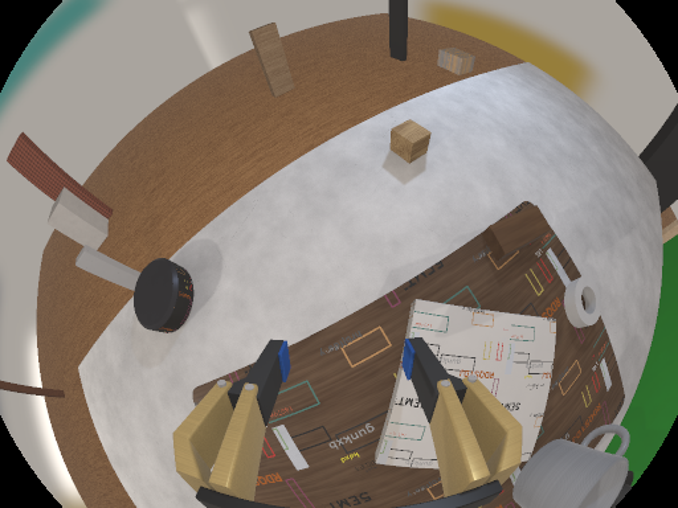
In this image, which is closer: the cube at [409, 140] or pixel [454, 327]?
pixel [454, 327]
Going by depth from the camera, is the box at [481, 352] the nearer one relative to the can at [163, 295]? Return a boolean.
true
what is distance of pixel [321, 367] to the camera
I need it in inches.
7.4 inches
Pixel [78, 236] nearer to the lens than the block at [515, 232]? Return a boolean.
false
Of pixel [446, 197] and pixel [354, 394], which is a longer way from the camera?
pixel [446, 197]
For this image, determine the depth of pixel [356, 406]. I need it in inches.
6.7 inches
